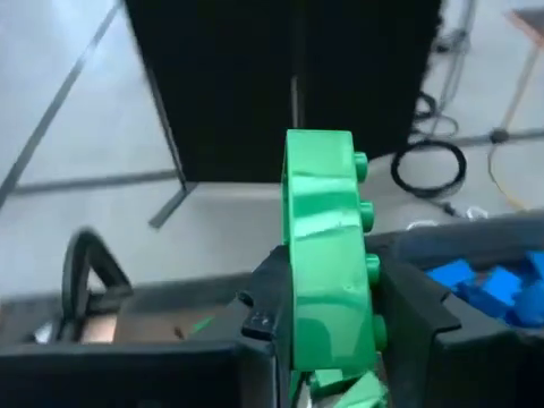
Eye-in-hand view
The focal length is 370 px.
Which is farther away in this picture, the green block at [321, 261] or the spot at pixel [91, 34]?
spot at pixel [91, 34]
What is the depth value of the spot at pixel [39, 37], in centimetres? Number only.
289.3
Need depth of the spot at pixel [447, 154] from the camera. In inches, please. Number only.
63.6
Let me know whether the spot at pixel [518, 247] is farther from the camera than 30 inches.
nope
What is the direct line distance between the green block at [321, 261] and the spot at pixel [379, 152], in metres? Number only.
1.570
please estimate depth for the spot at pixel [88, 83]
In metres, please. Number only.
2.389
